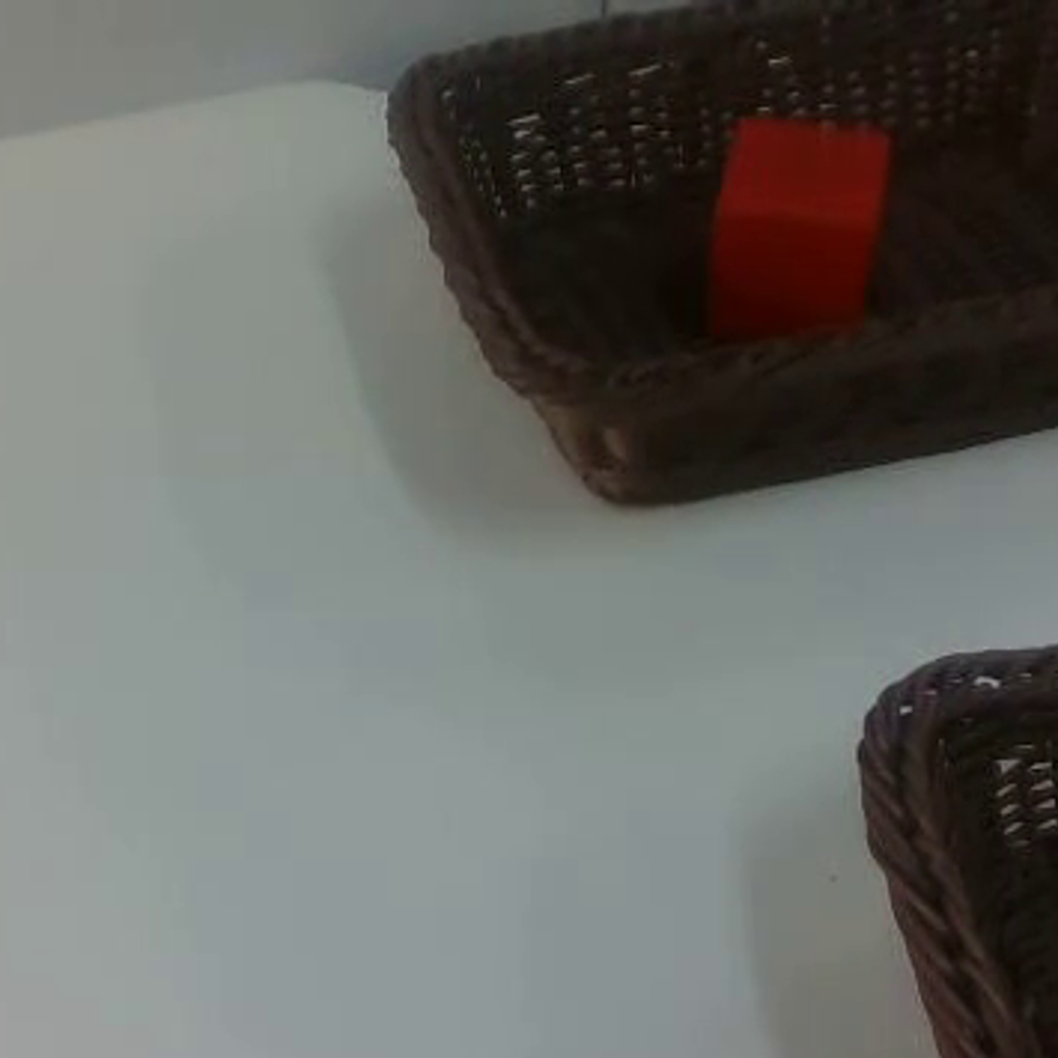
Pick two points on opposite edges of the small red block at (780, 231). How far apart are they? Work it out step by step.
Physical size ≈ 4.8 cm
Opposite edges: (717, 225), (874, 242)
Size in pixels = √((874 − 717)² + (242 − 225)²) = 158 px
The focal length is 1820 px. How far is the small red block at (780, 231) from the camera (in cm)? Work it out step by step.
Depth = focal length × physical size / size in pixels = 1820 × 4.8 / 158 = 55.3 cm
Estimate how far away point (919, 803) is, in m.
0.417
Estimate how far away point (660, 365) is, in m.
0.513
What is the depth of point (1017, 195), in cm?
65.4
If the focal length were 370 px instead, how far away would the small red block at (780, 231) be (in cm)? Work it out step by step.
Depth = focal length × physical size / size in pixels = 370 × 4.8 / 158 = 11.2 cm
